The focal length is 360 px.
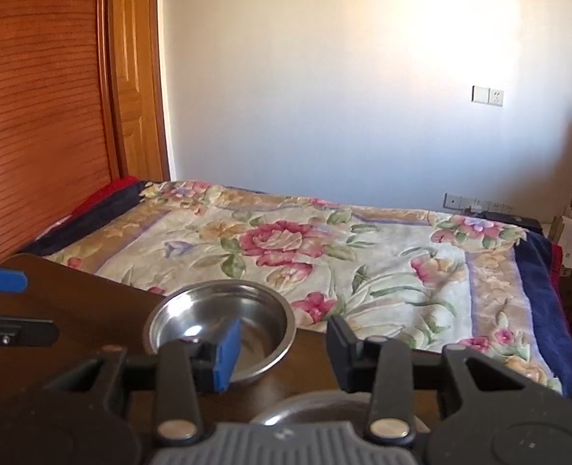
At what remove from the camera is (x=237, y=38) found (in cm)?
189.3

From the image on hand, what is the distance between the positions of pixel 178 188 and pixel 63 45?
0.74m

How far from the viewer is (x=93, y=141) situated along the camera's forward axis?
46.10 inches

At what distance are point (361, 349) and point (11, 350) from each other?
400 mm

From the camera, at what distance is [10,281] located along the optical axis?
0.646 feet

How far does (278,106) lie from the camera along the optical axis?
6.516 feet

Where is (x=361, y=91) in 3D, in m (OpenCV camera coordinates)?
(0.401, -0.750, 1.792)

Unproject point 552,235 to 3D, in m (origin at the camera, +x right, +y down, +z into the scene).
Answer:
(1.351, 0.007, 1.472)

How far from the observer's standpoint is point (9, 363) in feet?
0.94

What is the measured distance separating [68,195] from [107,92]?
0.41 meters

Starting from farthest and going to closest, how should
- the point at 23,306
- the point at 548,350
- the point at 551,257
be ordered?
the point at 551,257
the point at 548,350
the point at 23,306

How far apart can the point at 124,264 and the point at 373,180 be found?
1441 mm

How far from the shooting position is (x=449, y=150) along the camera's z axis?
1.75 metres

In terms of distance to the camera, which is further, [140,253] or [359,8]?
[359,8]

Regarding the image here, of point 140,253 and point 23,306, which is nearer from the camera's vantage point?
point 23,306

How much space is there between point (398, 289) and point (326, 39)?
1464mm

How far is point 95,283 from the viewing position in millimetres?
422

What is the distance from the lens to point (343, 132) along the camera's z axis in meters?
1.92

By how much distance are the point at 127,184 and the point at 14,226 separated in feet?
1.67

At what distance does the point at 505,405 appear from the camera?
0.184 feet

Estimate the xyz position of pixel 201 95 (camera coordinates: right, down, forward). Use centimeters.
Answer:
(-52.8, -86.5, 212.4)

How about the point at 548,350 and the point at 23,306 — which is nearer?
the point at 23,306

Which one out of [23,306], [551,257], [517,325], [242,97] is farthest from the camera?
[242,97]
